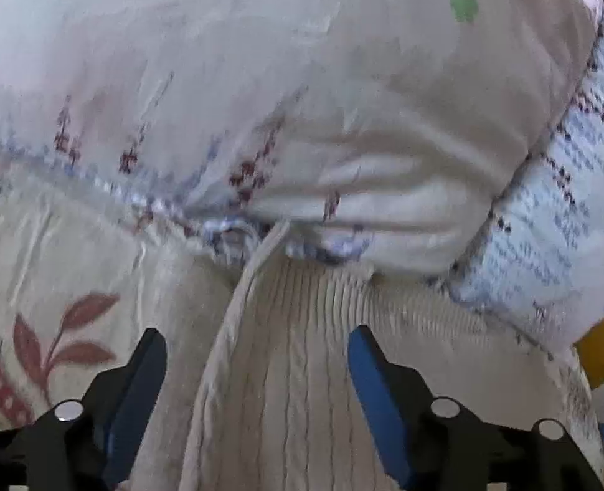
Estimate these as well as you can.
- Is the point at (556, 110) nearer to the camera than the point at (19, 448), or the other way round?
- the point at (19, 448)
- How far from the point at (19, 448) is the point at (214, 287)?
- 15.3 centimetres
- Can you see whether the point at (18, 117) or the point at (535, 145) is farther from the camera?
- the point at (535, 145)
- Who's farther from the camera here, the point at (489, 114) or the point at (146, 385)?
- the point at (489, 114)
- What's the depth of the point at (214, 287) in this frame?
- 21.0 centimetres
